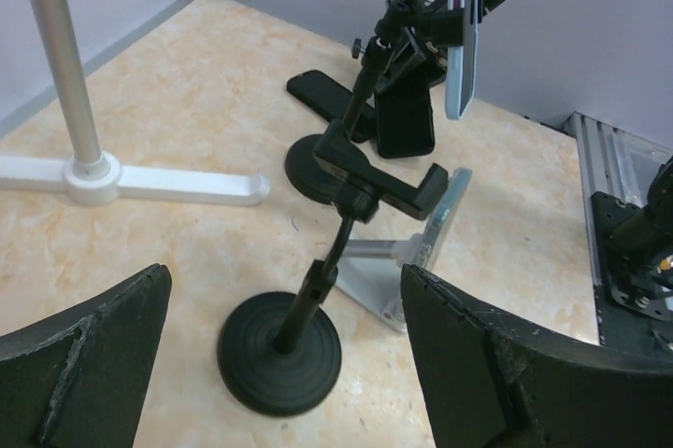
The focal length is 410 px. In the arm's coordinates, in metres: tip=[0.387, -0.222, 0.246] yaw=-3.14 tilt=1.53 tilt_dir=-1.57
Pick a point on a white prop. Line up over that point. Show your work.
White prop: pixel (376, 271)
Going straight down, the gripper lands at: (251, 418)
Error right in the image ~ 0.124 m
Error up in the image ~ 0.148 m
Image right, in the arm's axes = (cos(yaw), sin(yaw)) = (cos(-3.14), sin(-3.14)) = (-1.000, -0.002)
Image up, in the arm's axes = (-sin(yaw), cos(yaw)) = (0.002, -1.000)
Move = error right * image right + error up * image up = 0.124 * (-1.000, -0.002) + 0.148 * (0.002, -1.000) = (-0.124, -0.148) m
Goal = tip + move = (0.387, -0.222) + (-0.124, -0.148) = (0.263, -0.370) m
Length of the move = sqrt((-0.124)**2 + (-0.148)**2) = 0.193 m
Lined up before the move (within 0.02 m)? 0.193 >= 0.02, so no
